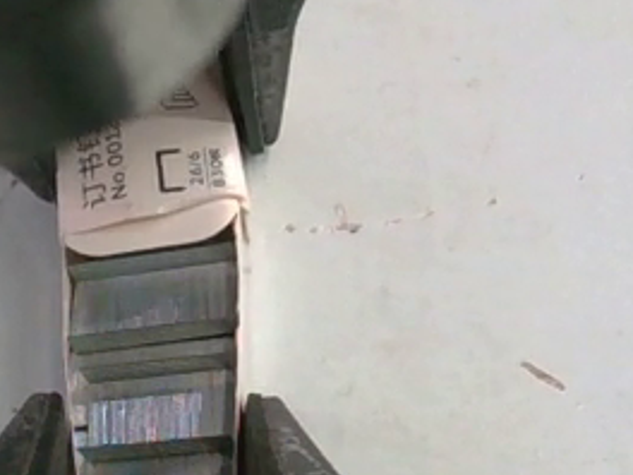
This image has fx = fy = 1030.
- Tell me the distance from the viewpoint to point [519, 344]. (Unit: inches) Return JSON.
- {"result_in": 6.2}
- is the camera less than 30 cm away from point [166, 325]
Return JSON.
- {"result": true}
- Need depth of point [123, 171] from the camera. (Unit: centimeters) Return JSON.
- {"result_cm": 15.3}
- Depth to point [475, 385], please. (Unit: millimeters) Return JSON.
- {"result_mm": 156}
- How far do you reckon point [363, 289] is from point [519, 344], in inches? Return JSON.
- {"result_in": 1.0}
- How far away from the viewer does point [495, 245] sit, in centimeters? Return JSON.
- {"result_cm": 16.7}
